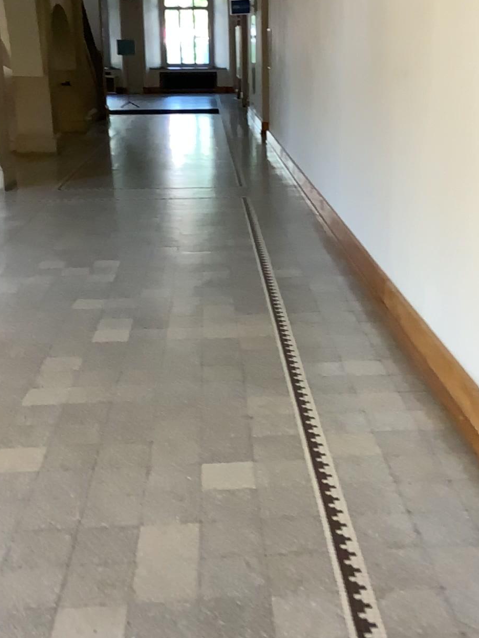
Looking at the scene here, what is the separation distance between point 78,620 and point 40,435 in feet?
3.95

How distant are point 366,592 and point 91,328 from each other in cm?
263

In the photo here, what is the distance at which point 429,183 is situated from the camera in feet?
12.9

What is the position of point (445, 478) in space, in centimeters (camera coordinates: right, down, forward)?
(75, 58, 307)

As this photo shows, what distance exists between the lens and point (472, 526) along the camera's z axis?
2.78m

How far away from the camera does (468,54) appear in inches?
127

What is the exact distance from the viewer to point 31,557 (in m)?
2.68

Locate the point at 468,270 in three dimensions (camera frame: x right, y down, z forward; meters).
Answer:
(0.93, -0.20, 3.37)

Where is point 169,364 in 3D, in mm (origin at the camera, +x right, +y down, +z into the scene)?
(-345, 224, 4201)

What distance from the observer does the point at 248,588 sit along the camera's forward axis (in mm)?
2501

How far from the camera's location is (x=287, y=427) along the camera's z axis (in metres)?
3.50

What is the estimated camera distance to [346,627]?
2.34 meters

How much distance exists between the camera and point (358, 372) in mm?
4076

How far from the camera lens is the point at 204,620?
7.79ft

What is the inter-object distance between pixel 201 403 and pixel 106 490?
0.79m
